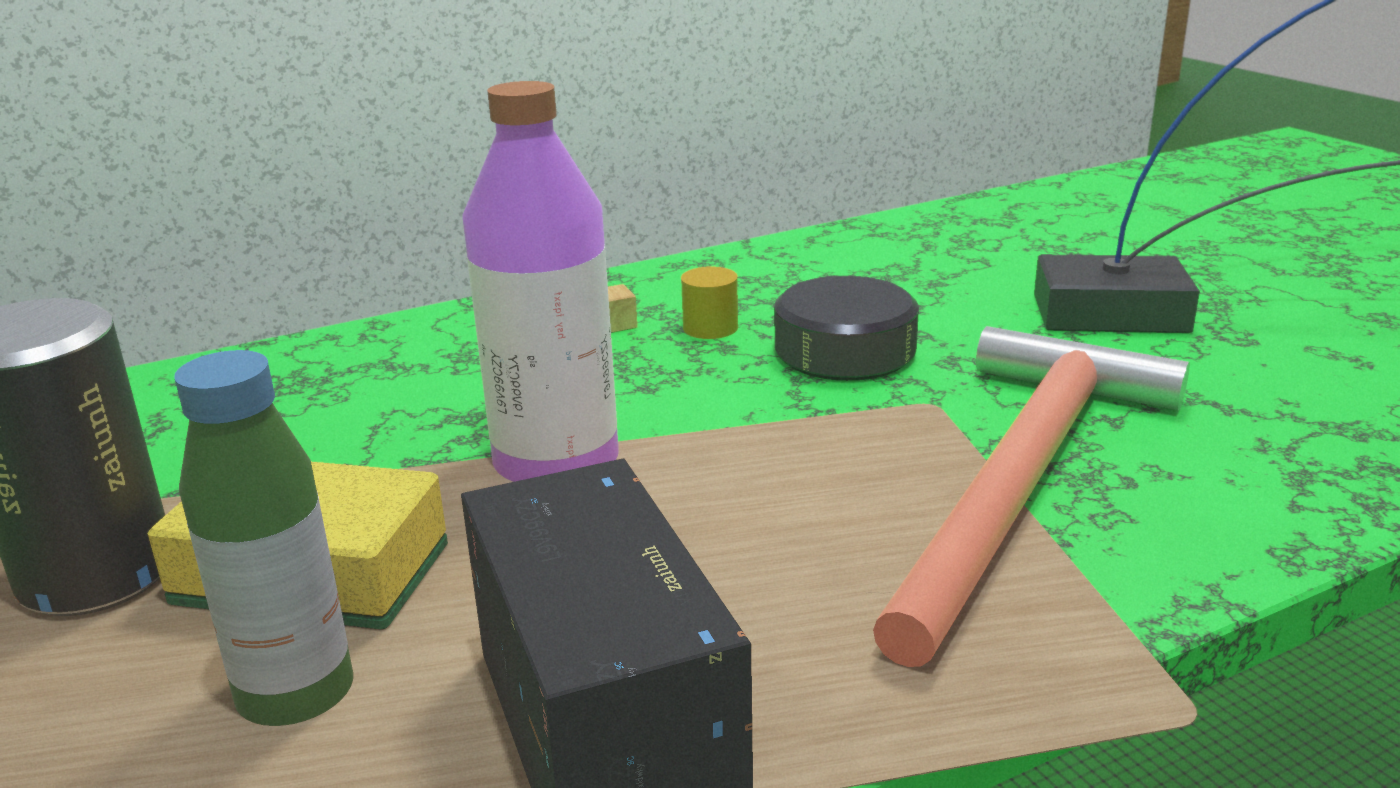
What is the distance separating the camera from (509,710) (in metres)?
0.432

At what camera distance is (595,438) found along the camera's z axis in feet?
1.958

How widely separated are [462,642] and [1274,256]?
0.650 m

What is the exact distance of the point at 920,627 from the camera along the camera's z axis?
1.494 feet

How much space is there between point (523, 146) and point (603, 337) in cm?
10.0

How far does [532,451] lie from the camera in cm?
58.9

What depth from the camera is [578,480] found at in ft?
1.482

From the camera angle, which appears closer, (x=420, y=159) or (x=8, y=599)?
(x=8, y=599)

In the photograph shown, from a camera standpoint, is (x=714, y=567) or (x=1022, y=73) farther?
(x=1022, y=73)

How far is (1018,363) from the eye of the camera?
0.674 m

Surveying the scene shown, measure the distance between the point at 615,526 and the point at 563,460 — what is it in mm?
174

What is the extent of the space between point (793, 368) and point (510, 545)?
32.6 centimetres

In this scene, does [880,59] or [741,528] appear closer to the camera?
[741,528]

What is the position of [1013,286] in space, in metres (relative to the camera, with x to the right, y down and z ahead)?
(0.212, -0.073, 0.816)

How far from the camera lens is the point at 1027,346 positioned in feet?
2.204

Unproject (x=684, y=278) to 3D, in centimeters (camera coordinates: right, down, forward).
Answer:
(-1.0, -7.2, 75.2)

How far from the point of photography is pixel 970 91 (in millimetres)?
1188
